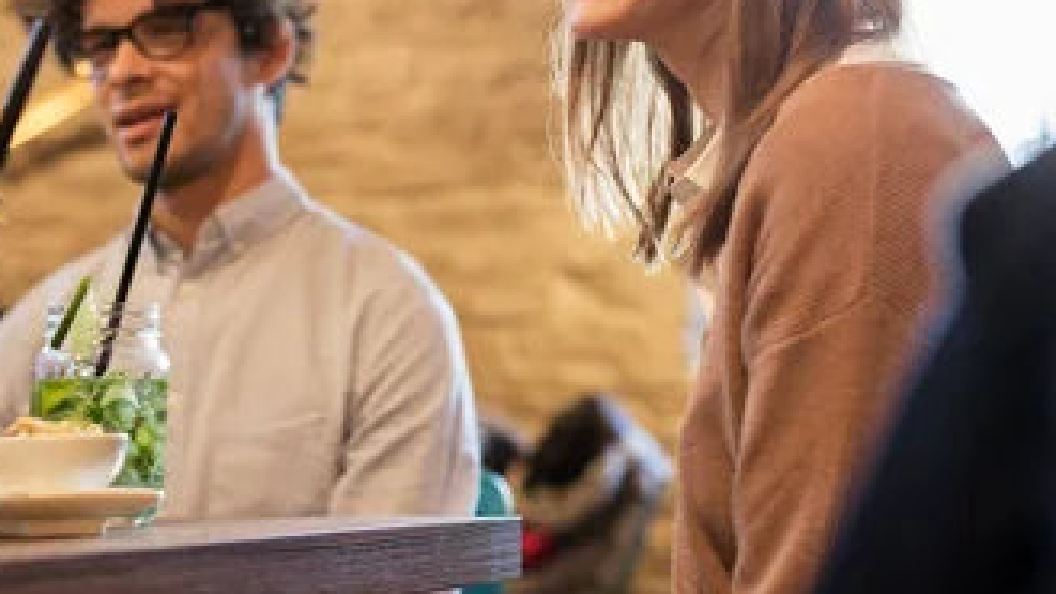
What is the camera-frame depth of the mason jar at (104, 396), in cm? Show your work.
Edge pixels: (129, 308), (127, 488)
Actual span across the line of sight ≈ 14.5 cm
Span in pixels = √((129 − 127)² + (488 − 308)²) = 180 px
Focal length ≈ 1950 px
Distance from the camera = focal length × actual span / span in pixels = 1950 × 14.5 / 180 = 157.1 cm
